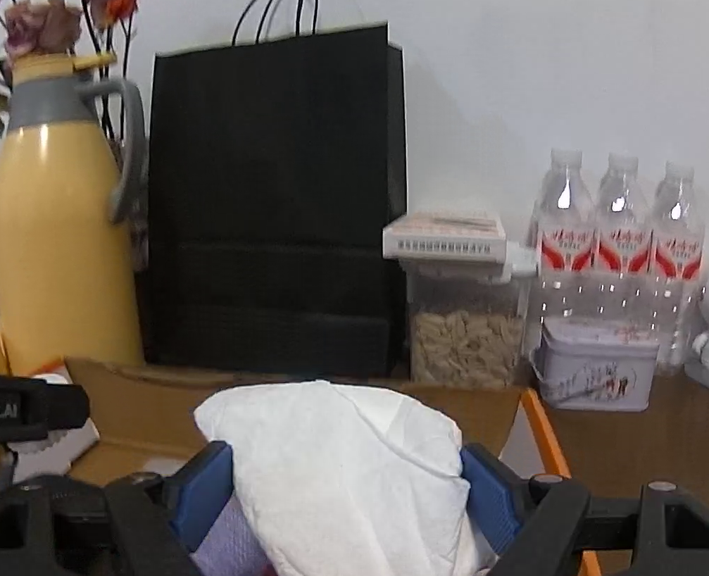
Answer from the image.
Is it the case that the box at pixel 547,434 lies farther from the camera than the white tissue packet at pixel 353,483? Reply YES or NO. YES
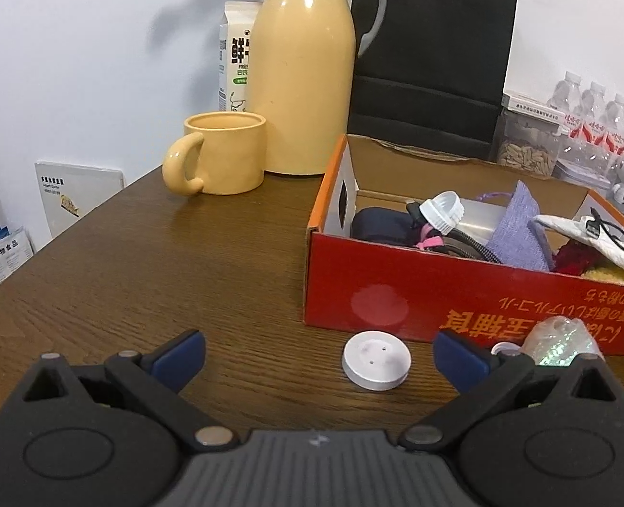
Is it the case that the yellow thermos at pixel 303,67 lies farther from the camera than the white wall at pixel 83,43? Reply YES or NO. NO
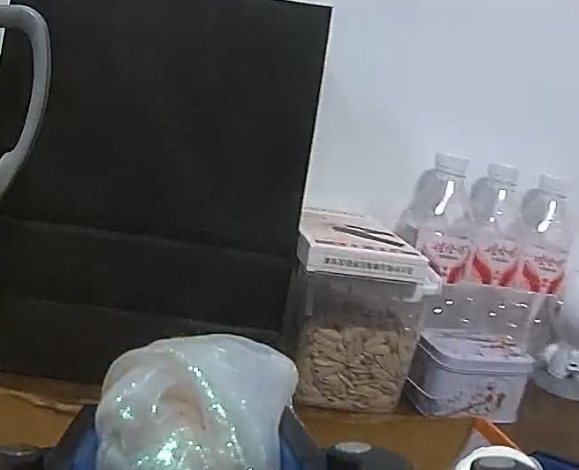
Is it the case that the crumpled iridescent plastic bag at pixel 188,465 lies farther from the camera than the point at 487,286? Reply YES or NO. NO
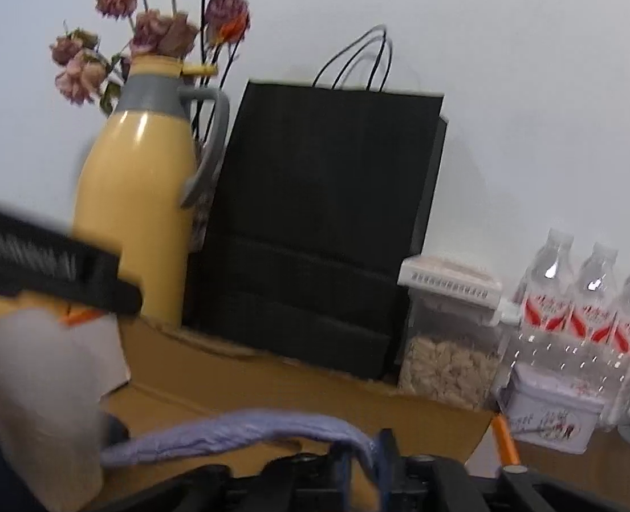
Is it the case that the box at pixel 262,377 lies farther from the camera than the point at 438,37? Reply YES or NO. NO
